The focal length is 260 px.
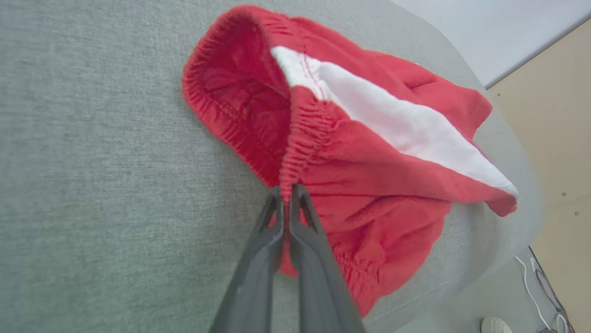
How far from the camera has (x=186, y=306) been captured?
10.9cm

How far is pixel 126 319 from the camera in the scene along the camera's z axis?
0.095m

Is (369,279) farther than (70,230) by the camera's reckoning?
Yes

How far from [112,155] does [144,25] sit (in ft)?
0.271

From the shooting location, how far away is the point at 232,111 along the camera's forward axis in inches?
6.05

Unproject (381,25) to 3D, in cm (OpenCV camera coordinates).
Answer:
(11.6, -19.1, 36.8)

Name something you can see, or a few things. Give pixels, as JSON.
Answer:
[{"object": "gathered waistband", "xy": [297, 137]}]

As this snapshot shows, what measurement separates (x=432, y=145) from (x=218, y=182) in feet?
0.500

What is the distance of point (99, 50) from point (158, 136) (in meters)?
0.052

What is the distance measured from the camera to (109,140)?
0.113 metres

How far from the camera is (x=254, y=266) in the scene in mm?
69

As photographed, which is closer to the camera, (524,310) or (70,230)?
(70,230)

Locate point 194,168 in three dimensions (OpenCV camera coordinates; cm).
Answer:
(-5.2, 0.1, 13.1)

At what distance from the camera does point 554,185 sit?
3.573ft

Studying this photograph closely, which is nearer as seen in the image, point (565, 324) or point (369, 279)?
point (369, 279)

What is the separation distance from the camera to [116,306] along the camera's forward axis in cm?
9.5

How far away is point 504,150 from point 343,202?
0.458 metres

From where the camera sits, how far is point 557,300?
1086mm
